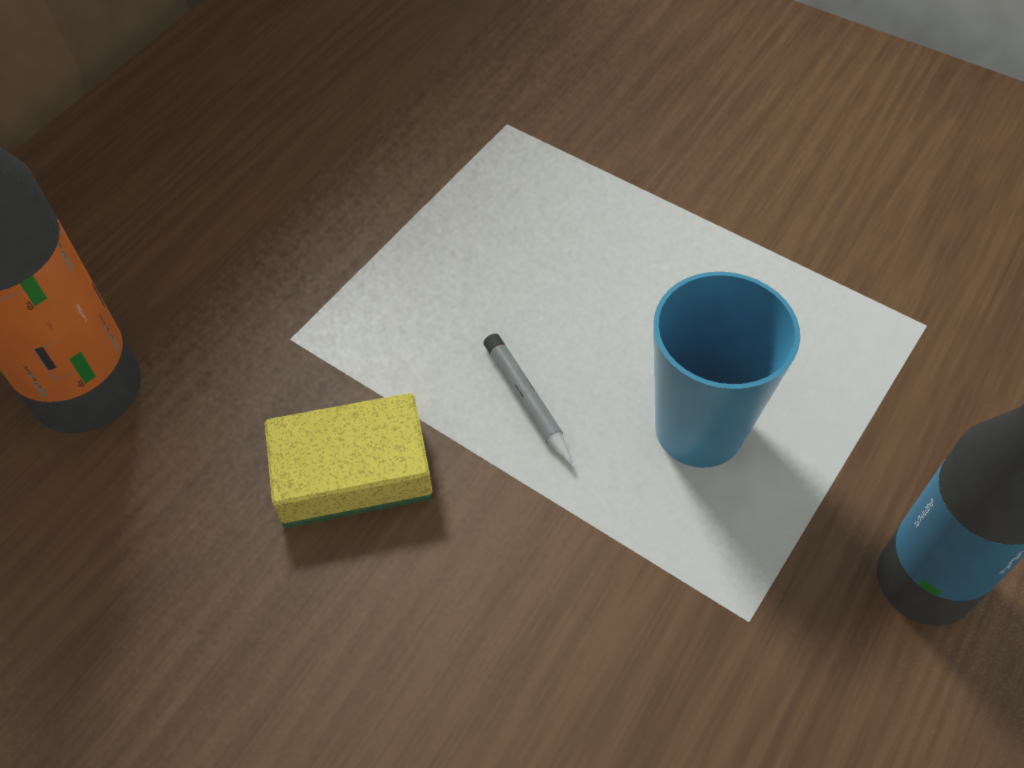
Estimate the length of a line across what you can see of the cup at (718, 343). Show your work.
True span: about 12.4 cm
Edges: (659, 441), (757, 280)
Apparent span = sqrt((757 - 659)^2 + (441 - 280)^2) = 188 px
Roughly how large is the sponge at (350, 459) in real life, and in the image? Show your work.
True span: about 9.7 cm
Edges: (269, 474), (423, 446)
Apparent span = sqrt((423 - 269)^2 + (474 - 446)^2) = 157 px
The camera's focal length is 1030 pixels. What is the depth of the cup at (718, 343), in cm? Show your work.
Distance from the camera = focal length * true span / apparent span = 1030 * 12.4 / 188 = 67.9 cm
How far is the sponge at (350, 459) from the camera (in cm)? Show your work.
Distance from the camera = focal length * true span / apparent span = 1030 * 9.7 / 157 = 63.6 cm
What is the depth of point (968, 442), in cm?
51.4
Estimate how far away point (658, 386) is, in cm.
62.8
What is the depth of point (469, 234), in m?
0.790
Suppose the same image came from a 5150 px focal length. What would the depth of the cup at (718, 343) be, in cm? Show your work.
Distance from the camera = focal length * true span / apparent span = 5150 * 12.4 / 188 = 339.7 cm
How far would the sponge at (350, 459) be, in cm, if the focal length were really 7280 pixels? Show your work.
Distance from the camera = focal length * true span / apparent span = 7280 * 9.7 / 157 = 449.8 cm
